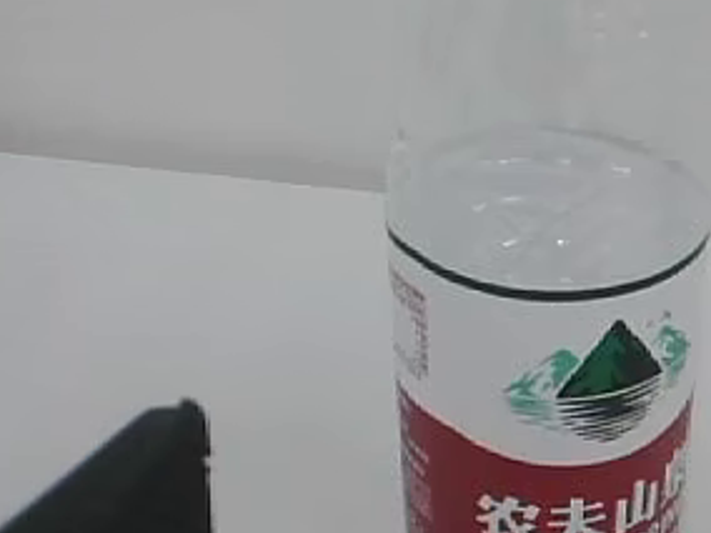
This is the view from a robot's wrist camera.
Estimate how far the bottle located at (552, 344) lies from the spot at pixel (189, 516) in the physical scene. Give it in millimeters. A rough figure will do. Leave out the unit.
120
Does the gap between the lens and the spot at pixel (294, 526) exceed 800 millimeters? (Y/N)
N
what is distance of the bottle located at (552, 344) to the camera
Give it in millimeters. A rough figure will do. Leave out the unit.
221
What is the depth value of the spot at pixel (354, 151), in millimeters? A rough figure will do. Leave out the unit.
526
By what amount is the spot at pixel (261, 73) deeper than the spot at pixel (562, 193), in millimeters? A rough figure will do. Leave out the unit.
308
